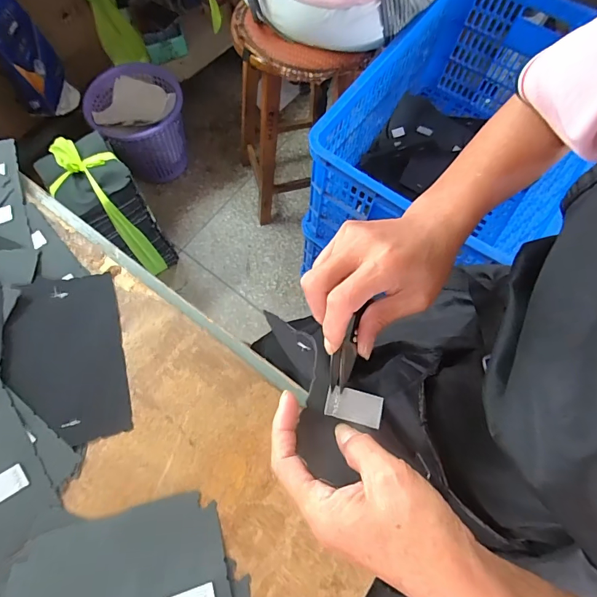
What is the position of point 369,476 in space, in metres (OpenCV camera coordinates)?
(0.036, 0.093, 0.217)

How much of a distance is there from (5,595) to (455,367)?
16.04 inches

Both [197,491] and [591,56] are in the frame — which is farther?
[197,491]

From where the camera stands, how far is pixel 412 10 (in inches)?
28.36

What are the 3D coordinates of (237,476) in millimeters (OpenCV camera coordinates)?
(-56, 157, 363)

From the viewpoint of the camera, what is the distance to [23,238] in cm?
42.5

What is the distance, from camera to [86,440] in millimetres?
360

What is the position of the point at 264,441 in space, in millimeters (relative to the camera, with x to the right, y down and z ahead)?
(-32, 129, 369)

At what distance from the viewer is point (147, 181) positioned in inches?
52.55

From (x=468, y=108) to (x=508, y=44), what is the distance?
0.634ft

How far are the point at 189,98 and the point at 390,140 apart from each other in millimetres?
801

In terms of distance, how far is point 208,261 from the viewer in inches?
51.06

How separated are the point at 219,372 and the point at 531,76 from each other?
1.196 ft

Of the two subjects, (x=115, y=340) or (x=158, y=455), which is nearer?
(x=158, y=455)

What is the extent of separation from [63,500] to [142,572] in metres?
0.091

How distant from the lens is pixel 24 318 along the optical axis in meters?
0.383

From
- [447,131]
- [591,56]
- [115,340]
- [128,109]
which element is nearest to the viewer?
[591,56]

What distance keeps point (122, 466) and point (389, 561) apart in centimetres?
25.5

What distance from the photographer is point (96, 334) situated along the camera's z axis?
0.394m

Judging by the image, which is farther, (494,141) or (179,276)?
(179,276)

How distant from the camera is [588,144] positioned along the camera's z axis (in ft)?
0.943

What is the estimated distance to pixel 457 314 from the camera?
15.63 inches

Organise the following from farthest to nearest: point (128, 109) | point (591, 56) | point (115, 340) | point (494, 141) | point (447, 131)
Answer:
point (128, 109)
point (447, 131)
point (115, 340)
point (494, 141)
point (591, 56)
